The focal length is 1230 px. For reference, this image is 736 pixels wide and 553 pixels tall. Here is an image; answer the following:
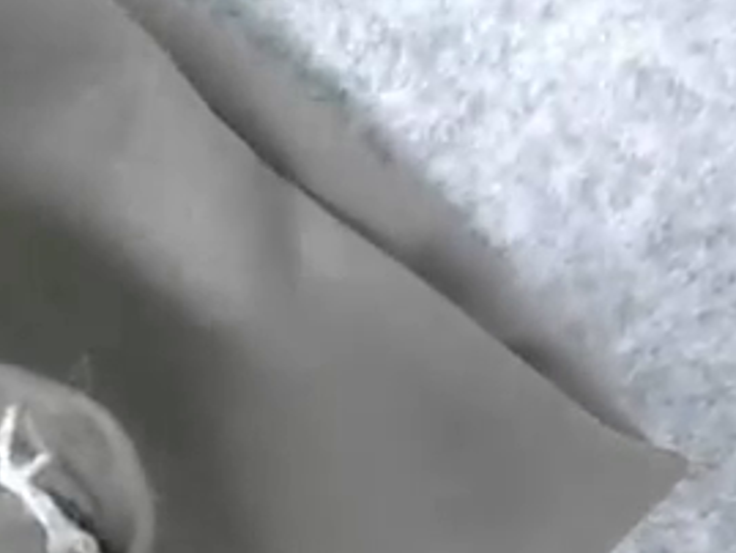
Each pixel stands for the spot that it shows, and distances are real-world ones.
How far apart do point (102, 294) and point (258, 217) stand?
2.2cm

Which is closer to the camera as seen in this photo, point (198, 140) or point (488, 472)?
point (198, 140)

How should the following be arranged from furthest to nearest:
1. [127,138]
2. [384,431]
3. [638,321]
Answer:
[638,321] > [384,431] > [127,138]

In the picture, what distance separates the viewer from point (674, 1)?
18.2 cm

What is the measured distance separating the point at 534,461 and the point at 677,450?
0.112 feet

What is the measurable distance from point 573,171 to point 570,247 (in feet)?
0.036

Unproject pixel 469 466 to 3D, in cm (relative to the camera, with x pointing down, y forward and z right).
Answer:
(2.6, 17.3, 1.4)

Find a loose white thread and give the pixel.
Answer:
[23,455]

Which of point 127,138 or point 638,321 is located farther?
point 638,321

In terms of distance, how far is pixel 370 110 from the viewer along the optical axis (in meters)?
0.178

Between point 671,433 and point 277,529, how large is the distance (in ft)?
0.215

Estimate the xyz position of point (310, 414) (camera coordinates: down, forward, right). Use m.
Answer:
(0.019, 0.167, -0.008)

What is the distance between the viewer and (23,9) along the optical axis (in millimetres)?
141

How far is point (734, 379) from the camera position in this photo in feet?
0.646

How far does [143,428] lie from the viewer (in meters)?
0.163

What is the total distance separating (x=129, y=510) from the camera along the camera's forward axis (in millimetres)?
123

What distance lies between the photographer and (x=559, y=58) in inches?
7.12

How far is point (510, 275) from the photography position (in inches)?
7.35
